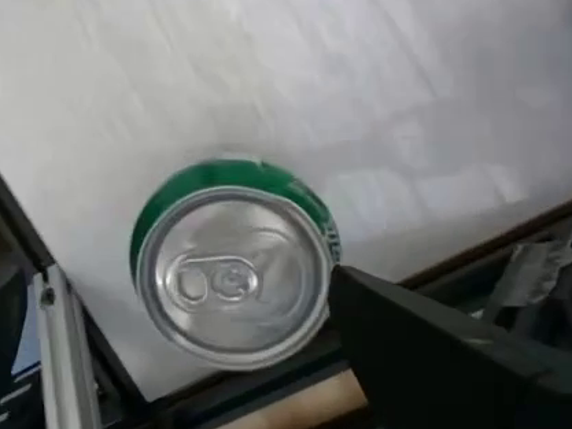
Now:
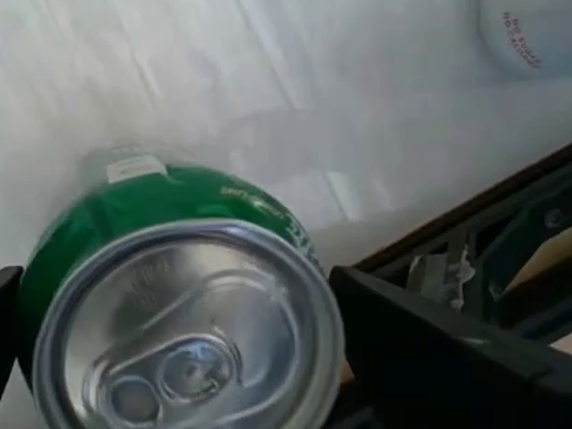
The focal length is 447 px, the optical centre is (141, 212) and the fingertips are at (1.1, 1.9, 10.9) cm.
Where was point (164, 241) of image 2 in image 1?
[242, 199]
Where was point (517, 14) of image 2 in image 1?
out of view
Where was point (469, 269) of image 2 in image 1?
[571, 255]
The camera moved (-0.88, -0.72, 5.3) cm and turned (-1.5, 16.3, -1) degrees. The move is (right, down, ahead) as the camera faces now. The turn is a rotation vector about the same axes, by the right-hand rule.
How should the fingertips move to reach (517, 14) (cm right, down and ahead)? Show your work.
In image 1: out of view, so can't triangulate
Depth ≈ 18.3 cm
Right of the camera ≈ 15.6 cm
Down from the camera ≈ -8.2 cm
Offset = (right, down, depth) - fingertips = (15.6, -8.2, 18.3) - (1.1, 1.9, 10.9) = (14.5, -10.1, 7.4) cm
Between the fingers? no
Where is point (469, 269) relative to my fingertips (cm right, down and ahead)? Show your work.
In image 1: (571, 255)
Lens distortion: small
Corrected for the turn = (571, 255) rotated by (1.5, -16.3, 1) degrees = (374, 241)
Parallax in x = 374 - 469 = -95 px
Pixels from centre = 374 - 141 = 233 px
Depth = (focal length · move right - pixels from centre · move ahead) / parallax = (447 · (-0.88) - 233 · 5.3) / (-95) = (-393.36 - 1234.9) / (-95) = -1628.26 / (-95) = 17.1 cm
Right of the camera ≈ 12.7 cm
Down from the camera ≈ 2.2 cm
Offset = (right, down, depth) - fingertips = (12.7, 2.2, 17.1) - (1.1, 1.9, 10.9) = (11.6, 0.3, 6.2) cm
Between the fingers? no
